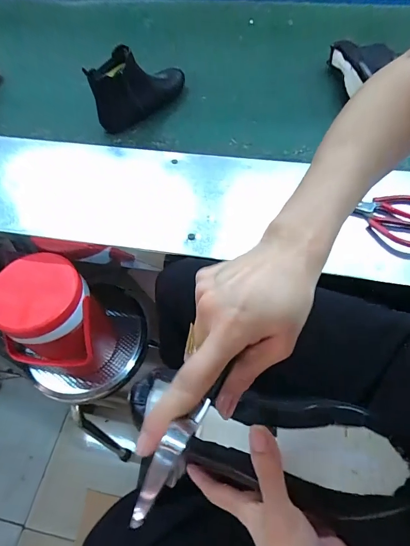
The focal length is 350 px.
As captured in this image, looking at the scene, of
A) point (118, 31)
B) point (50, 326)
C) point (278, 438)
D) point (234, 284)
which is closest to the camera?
point (234, 284)

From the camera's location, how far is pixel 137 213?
611mm

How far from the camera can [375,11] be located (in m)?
1.082

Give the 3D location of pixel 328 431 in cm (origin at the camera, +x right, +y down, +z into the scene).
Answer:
(9.9, 12.8, 28.1)

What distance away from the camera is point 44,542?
97.5 cm

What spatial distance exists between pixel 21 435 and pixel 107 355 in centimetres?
62.9

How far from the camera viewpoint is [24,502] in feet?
3.344

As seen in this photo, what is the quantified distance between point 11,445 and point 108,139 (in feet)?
3.260

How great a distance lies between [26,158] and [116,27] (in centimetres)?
74.6

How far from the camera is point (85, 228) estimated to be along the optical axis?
2.033 feet

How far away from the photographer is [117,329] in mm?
763

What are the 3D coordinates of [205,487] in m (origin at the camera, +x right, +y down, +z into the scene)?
(0.000, 0.190, 0.307)

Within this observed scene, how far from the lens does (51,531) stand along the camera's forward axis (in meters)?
0.988

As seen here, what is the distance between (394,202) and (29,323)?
0.592 meters

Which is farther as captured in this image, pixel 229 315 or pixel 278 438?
pixel 278 438

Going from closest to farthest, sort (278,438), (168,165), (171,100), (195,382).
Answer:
1. (195,382)
2. (278,438)
3. (168,165)
4. (171,100)

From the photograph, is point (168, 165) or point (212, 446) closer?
point (212, 446)

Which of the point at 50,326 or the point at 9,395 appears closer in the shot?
the point at 50,326

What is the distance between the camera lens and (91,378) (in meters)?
0.736

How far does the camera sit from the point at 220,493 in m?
0.295

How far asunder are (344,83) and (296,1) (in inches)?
17.75

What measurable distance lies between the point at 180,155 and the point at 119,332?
394mm

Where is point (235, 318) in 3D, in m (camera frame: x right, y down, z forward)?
(0.018, 0.027, 0.207)
